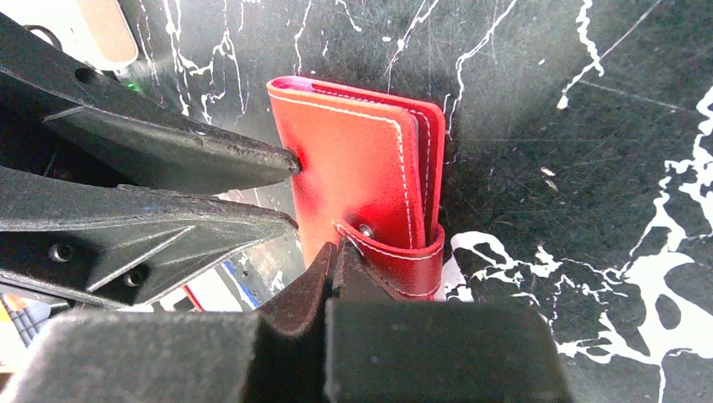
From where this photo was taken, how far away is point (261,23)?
Around 5.9 inches
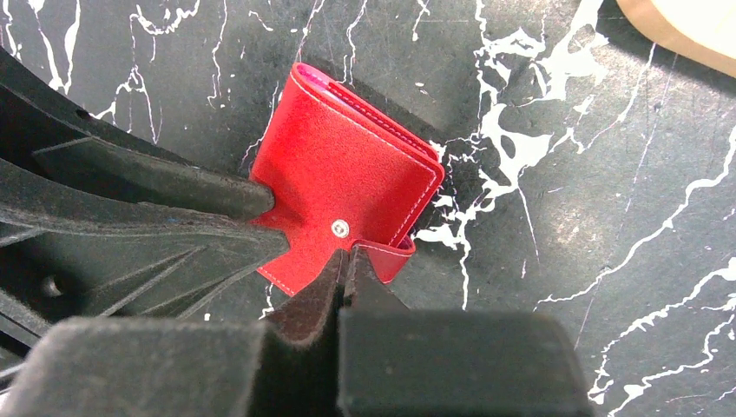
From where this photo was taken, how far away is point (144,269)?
Around 5.3 inches
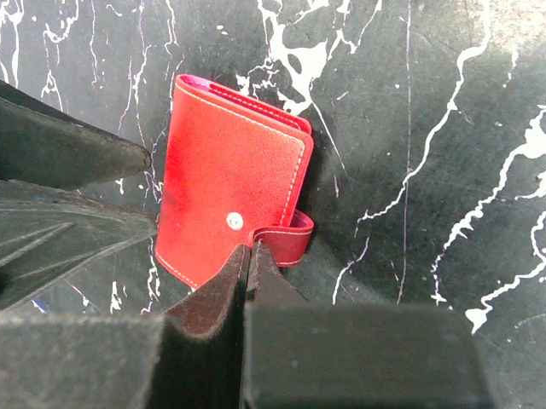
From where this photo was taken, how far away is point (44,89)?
Around 10.3 inches
